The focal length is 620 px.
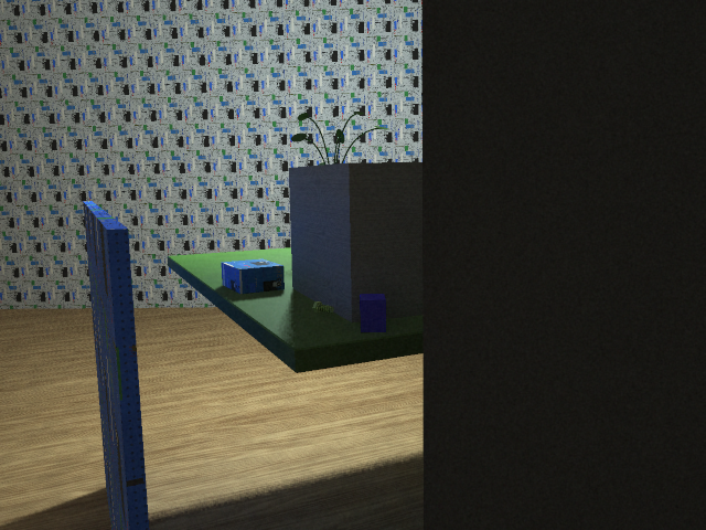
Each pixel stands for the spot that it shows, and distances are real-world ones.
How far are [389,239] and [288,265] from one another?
23.94 inches

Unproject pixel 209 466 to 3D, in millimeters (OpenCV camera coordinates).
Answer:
(-419, 586, 1790)

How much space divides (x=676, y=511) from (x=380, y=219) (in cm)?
48.8

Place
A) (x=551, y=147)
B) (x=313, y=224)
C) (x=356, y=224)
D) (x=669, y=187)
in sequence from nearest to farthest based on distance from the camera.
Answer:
(x=551, y=147) → (x=669, y=187) → (x=356, y=224) → (x=313, y=224)

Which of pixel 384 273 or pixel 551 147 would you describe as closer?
pixel 551 147

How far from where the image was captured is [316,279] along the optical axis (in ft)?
3.280

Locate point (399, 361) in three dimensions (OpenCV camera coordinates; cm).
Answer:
(21.1, 43.4, 276.9)

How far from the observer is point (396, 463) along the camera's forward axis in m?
1.788

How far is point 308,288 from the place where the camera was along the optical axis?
1.043 m

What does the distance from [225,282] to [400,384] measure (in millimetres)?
1438

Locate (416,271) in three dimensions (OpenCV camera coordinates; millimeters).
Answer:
(91, 9, 886)

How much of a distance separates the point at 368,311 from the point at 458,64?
447mm

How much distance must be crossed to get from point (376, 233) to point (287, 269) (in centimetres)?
54.4

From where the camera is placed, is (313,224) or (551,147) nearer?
(551,147)

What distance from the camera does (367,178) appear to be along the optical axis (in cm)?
84.1

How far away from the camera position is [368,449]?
1.879m

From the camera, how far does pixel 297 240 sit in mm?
1085

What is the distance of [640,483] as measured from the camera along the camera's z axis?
519mm

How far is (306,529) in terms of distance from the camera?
4.789 feet

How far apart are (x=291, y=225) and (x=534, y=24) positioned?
738 mm

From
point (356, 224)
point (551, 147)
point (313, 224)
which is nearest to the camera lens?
point (551, 147)

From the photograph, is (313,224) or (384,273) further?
(313,224)

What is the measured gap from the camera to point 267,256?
1.608 meters
